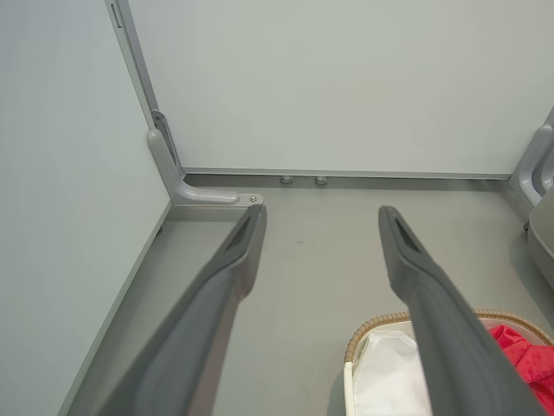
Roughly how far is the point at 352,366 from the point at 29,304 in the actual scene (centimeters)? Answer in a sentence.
The point at 29,304 lies at a distance from the point at 352,366 of about 35.6 cm.
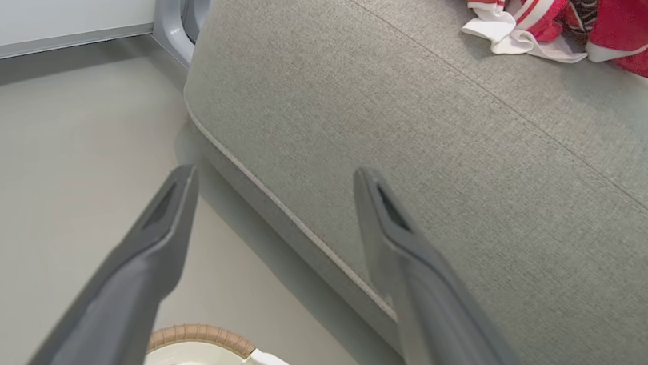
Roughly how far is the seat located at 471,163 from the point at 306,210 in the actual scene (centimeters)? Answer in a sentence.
The point at 306,210 lies at a distance from the seat located at 471,163 of about 15.7 cm.
